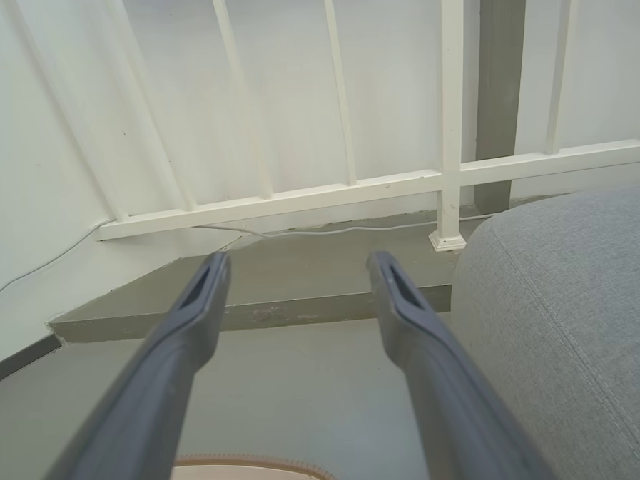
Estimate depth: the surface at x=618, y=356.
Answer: 24.9 cm
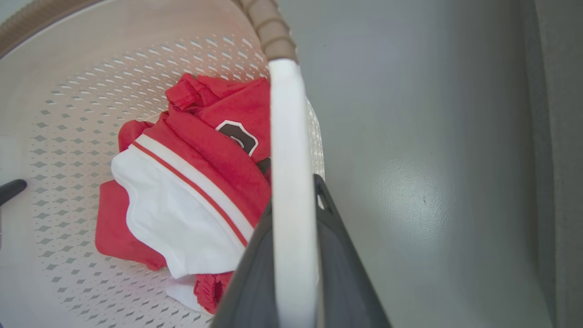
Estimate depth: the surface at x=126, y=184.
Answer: 17.0 cm
